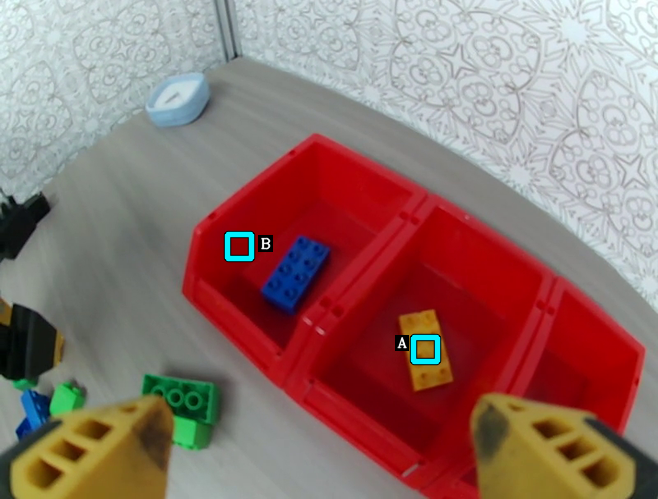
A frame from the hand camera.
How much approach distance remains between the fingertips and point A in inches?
5 inches

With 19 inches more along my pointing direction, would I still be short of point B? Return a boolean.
False

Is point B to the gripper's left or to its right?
Left

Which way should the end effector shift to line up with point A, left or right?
Right

